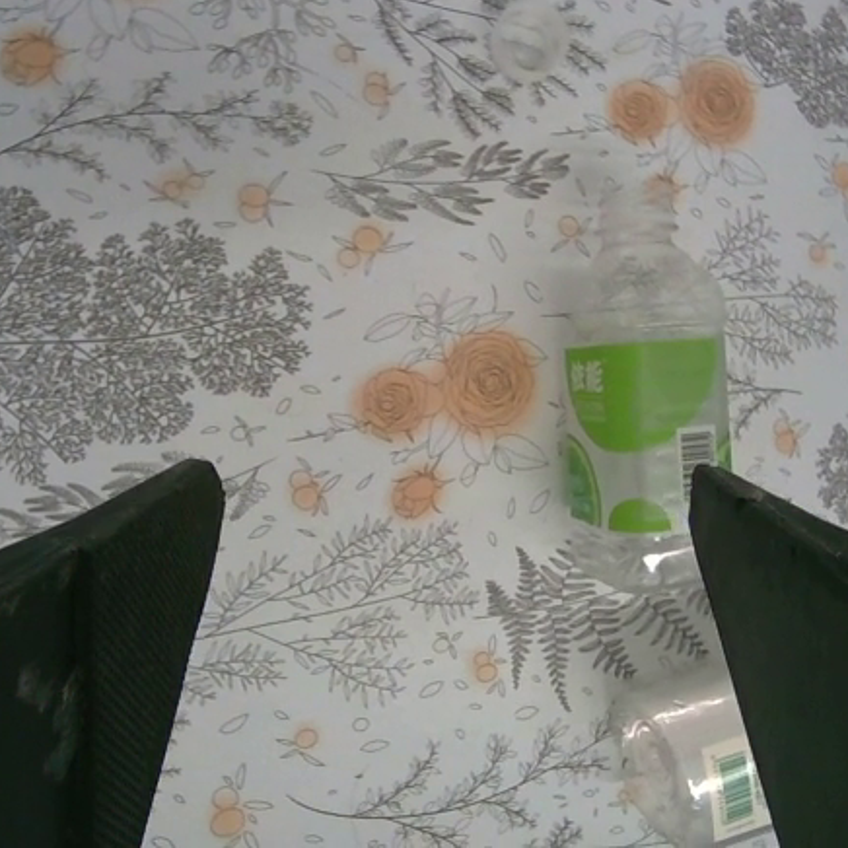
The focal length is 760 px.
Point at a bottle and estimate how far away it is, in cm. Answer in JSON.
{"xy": [644, 353], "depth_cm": 28.4}
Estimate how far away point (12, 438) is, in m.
0.278
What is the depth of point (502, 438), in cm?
32.8
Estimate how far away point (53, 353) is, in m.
0.282
